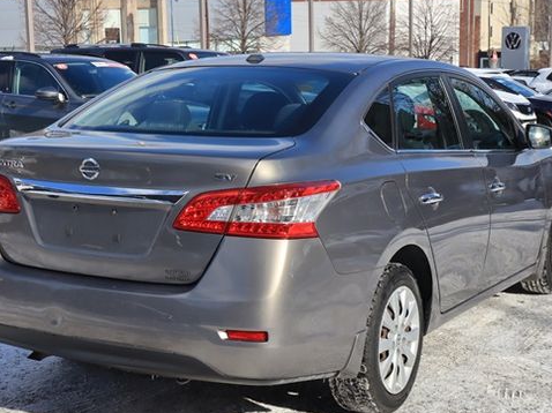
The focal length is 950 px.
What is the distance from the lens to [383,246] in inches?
167

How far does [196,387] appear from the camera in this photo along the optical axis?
4831mm

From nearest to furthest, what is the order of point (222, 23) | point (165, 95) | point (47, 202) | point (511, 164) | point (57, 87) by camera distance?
point (47, 202), point (165, 95), point (511, 164), point (57, 87), point (222, 23)

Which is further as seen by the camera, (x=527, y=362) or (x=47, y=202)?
(x=527, y=362)

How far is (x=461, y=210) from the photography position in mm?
5084

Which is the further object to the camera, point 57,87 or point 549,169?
point 57,87

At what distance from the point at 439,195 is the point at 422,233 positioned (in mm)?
332

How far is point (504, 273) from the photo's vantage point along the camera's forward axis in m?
5.78

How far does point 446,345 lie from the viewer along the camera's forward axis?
18.4 feet

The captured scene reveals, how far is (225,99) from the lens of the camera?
477 centimetres

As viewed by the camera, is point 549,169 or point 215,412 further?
point 549,169

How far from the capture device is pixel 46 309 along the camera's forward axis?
13.1 feet

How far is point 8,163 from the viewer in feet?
14.0

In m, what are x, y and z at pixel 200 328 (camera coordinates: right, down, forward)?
(-0.30, 0.48, 3.75)

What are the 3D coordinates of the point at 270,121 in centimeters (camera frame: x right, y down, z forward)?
(-2, -40, 443)

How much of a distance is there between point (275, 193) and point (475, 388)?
1.78 metres

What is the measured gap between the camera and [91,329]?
12.8 ft

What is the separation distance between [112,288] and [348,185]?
1096 millimetres

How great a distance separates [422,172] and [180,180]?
1.43 m

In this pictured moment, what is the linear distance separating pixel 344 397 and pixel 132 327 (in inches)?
43.4

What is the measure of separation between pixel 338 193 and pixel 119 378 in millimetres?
1713

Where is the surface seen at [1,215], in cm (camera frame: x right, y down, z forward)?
(-123, 4, 424)

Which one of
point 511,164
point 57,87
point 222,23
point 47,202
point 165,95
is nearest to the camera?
point 47,202
